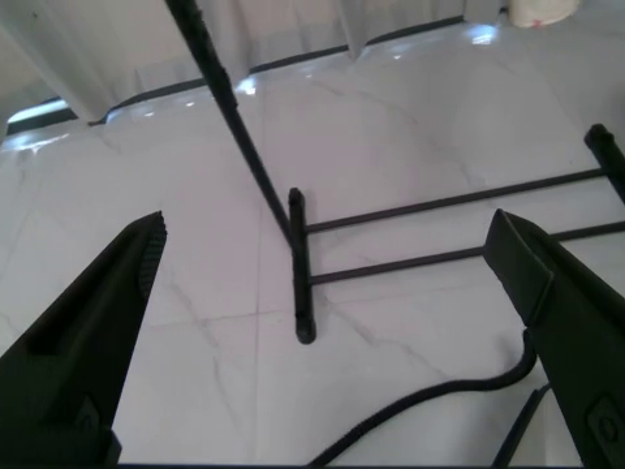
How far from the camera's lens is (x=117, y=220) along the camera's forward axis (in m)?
1.186

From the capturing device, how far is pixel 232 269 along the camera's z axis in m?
1.026

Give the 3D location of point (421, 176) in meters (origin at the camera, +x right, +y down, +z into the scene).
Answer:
(0.269, -0.144, 1.063)

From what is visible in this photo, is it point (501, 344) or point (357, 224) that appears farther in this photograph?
point (357, 224)

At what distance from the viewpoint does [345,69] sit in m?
1.361

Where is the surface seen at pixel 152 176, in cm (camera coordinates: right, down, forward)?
(-48.5, -17.6, 126.5)

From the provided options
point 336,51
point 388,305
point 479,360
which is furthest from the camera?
point 336,51

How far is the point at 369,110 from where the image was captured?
123.5cm

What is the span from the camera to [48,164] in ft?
4.573

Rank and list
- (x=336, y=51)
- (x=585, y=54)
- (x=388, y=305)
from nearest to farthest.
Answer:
(x=388, y=305) < (x=585, y=54) < (x=336, y=51)

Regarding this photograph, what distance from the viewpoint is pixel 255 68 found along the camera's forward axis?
4.720 ft

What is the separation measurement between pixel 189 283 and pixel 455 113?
32.63 inches

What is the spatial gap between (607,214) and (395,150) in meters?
0.491

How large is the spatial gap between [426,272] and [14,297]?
107.3 centimetres

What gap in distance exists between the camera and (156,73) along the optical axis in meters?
1.441

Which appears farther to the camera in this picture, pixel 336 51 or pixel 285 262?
pixel 336 51

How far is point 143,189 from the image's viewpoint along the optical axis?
124.0 cm

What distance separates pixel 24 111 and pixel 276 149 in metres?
1.003

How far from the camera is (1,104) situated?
1.435 m

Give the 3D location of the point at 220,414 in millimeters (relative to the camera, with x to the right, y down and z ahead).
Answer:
(-184, 362, 836)

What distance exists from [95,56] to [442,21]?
113.0 centimetres

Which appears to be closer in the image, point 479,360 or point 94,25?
point 479,360

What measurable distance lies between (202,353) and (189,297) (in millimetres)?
150
